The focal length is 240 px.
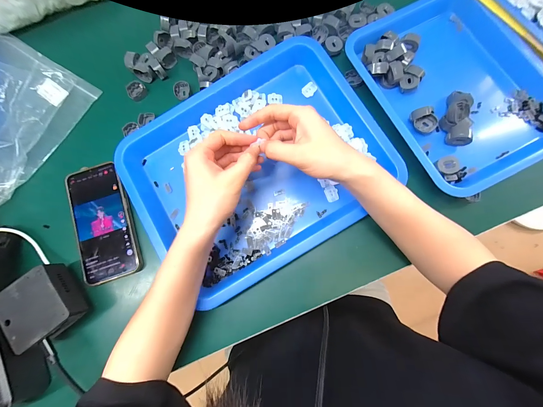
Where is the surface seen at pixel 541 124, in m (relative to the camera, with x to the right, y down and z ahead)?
(0.380, -0.111, 0.335)

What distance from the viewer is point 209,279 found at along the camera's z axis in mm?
316

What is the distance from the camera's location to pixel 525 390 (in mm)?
163

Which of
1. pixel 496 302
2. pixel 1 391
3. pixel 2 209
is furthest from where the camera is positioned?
pixel 2 209

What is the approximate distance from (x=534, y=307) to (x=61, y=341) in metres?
0.526

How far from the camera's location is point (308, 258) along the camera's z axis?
1.058ft

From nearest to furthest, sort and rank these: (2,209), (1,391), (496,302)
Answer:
(496,302) < (1,391) < (2,209)

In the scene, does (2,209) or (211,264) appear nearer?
(211,264)

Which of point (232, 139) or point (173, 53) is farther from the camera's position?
point (173, 53)

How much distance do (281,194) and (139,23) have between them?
1.873ft

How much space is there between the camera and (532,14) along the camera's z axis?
361 millimetres

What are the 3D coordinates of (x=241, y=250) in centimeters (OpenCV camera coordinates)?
(-4.1, 6.4, 32.3)

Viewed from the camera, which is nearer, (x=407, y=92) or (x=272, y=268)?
(x=272, y=268)

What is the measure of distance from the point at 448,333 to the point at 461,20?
1.483 feet

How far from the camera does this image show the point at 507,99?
1.140ft

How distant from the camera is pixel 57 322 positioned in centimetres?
27.8

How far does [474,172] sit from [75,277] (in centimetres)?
55.9

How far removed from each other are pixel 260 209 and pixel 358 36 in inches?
11.69

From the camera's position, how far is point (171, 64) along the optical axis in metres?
0.392

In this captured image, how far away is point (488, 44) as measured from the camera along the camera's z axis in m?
0.361

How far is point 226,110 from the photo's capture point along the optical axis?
1.151 feet

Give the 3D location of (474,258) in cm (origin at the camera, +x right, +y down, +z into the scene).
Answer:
(21.5, 5.8, 25.2)

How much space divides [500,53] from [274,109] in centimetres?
37.2
